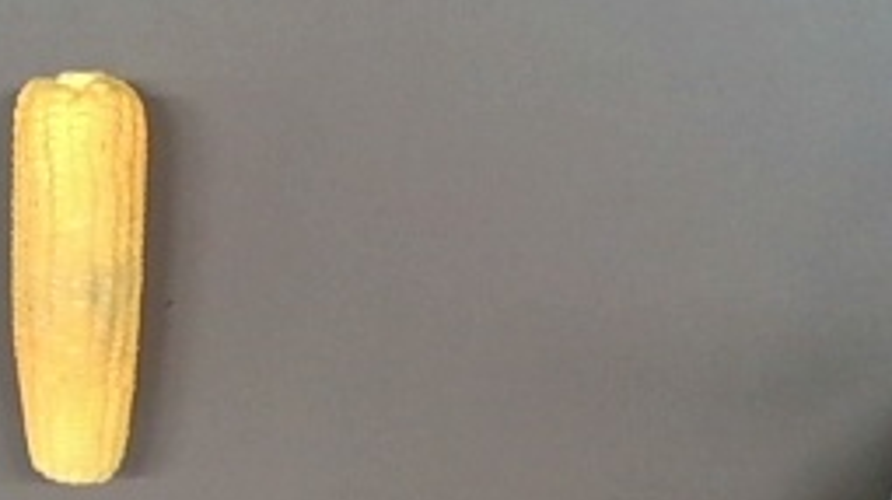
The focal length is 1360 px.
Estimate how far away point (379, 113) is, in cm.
52.9
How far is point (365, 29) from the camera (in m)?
0.52
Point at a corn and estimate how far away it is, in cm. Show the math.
Pixel: (82, 277)
Endpoints: (80, 71), (80, 484)
Size in the image = 484 - 71 = 413 px
Physical size ≈ 15.6 cm
Distance = focal length · physical size / size in the image = 1360 · 15.6 / 413 = 51.4 cm
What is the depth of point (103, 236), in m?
0.50
